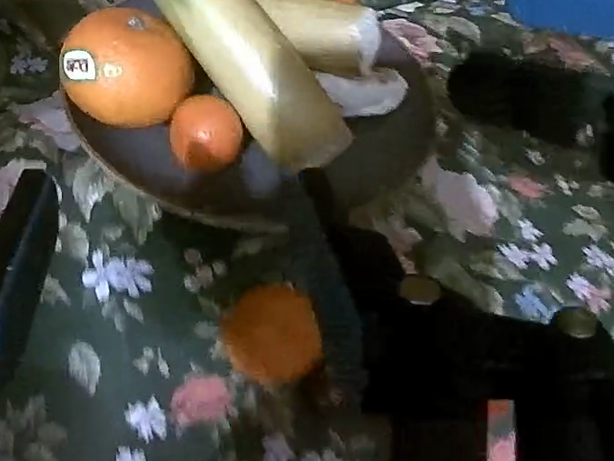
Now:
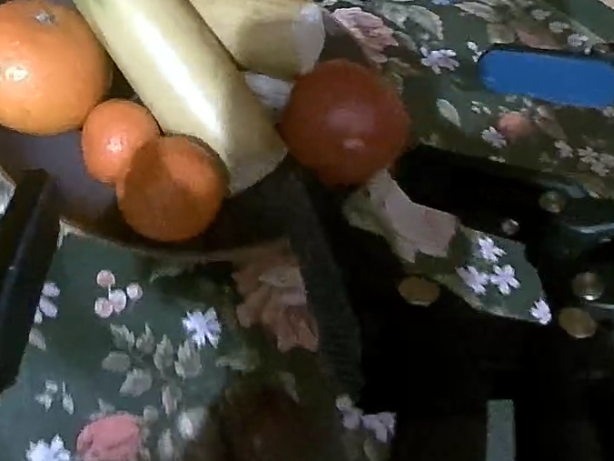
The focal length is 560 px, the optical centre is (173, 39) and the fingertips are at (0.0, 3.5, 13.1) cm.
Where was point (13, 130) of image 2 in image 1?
[107, 124]
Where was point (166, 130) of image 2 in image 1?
[246, 121]
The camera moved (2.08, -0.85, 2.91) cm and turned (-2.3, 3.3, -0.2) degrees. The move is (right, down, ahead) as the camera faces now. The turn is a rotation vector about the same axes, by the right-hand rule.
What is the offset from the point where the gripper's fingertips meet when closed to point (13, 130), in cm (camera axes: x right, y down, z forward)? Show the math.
In image 1: (107, 124)
Lens distortion: too large to triangulate
Depth ≈ 22.3 cm
Right of the camera ≈ -6.7 cm
Down from the camera ≈ 3.8 cm
Offset = (right, down, depth) - fingertips = (-6.7, 3.8, 22.3) - (0.0, 3.5, 13.1) = (-6.7, 0.3, 9.2) cm
Between the fingers? no
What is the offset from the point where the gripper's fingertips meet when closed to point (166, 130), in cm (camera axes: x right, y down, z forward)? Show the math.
In image 1: (246, 121)
Lens distortion: small
Corrected for the turn = (246, 121) rotated by (2.3, -3.3, 0.2) degrees = (213, 98)
Parallax in x = 213 - 166 = 47 px
Pixels from centre = 213 - 173 = 40 px
Depth = (focal length × move right - pixels from centre × move ahead) / parallax = (560 × 2.08 - 40 × 2.91) / 47 = (1164.8 - 116.4) / 47 = 1048.4 / 47 = 22.3 cm
Right of the camera = (x - centre x) × depth / focal length = (166 - 173) × 22.3 / 560 = -0.3 cm
Down from the camera = (y - centre y) × depth / focal length = (130 - 39) × 22.3 / 560 = 3.6 cm
Offset = (right, down, depth) - fingertips = (-0.3, 3.6, 22.3) - (0.0, 3.5, 13.1) = (-0.3, 0.1, 9.2) cm
Between the fingers? no
